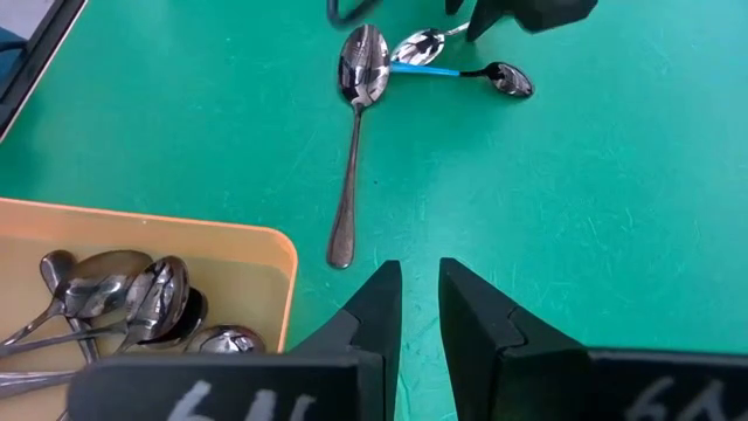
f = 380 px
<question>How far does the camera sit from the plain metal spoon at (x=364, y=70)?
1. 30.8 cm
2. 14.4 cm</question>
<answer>1</answer>
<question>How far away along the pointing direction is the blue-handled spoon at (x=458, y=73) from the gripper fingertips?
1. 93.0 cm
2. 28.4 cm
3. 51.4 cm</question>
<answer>2</answer>
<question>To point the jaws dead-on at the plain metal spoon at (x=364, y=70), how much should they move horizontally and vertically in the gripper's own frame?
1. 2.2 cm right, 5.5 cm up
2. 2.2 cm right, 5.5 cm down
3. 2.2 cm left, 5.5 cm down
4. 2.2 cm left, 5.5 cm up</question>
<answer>4</answer>
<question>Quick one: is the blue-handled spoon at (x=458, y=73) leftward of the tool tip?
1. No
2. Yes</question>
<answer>1</answer>
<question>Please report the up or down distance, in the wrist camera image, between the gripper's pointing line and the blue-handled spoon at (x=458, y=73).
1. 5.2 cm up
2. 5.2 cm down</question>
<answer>1</answer>
